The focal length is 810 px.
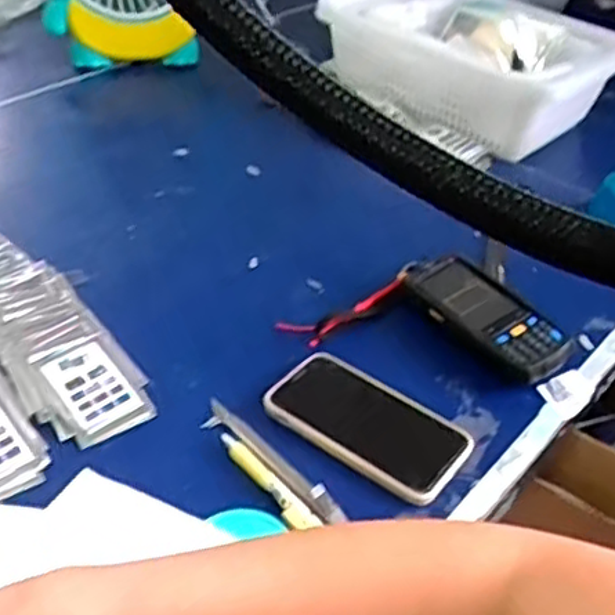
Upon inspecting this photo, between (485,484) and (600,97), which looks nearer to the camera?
(485,484)

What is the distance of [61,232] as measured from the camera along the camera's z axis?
0.81 m

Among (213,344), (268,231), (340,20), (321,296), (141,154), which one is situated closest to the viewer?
(213,344)

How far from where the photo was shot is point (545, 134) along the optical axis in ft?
3.32

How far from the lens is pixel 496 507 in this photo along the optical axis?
0.59 m

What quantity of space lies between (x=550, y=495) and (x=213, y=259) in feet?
1.35

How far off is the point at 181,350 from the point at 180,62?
0.60 m

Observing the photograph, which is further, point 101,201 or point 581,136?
point 581,136

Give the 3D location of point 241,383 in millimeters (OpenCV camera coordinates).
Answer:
(-53, 61, 651)

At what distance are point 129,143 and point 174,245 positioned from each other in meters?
0.24

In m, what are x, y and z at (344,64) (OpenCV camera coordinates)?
(0.050, -0.323, 1.082)

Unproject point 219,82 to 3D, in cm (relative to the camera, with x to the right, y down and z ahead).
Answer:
(-12.4, -31.5, 114.5)

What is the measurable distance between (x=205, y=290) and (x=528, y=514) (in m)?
0.40

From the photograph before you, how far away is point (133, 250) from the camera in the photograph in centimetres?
79.1

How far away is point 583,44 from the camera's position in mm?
1084

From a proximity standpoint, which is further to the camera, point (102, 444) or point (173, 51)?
point (173, 51)

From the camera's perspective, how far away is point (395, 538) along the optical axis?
14.52 inches

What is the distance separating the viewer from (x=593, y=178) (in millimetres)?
1038

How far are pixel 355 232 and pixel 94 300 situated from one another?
275mm

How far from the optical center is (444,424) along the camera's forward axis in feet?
2.04

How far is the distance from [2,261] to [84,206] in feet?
0.44

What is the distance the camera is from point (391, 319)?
718 mm

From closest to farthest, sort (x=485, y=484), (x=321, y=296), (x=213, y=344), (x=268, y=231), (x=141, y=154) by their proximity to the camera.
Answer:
(x=485, y=484), (x=213, y=344), (x=321, y=296), (x=268, y=231), (x=141, y=154)
